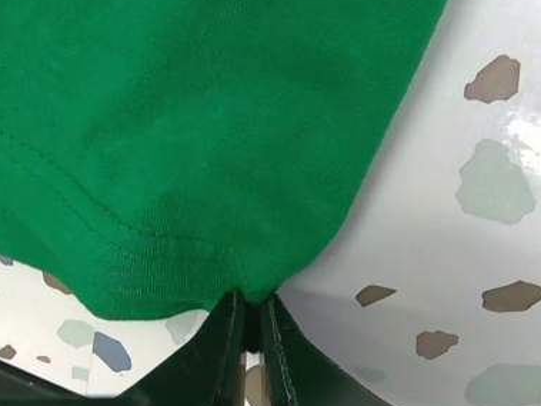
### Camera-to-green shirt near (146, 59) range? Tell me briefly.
The green shirt near (146, 59) sits 12.4 cm from the camera.

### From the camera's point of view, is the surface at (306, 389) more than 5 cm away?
yes

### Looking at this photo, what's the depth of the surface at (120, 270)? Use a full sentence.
Looking through the camera, the surface at (120, 270) is about 14.0 cm away.

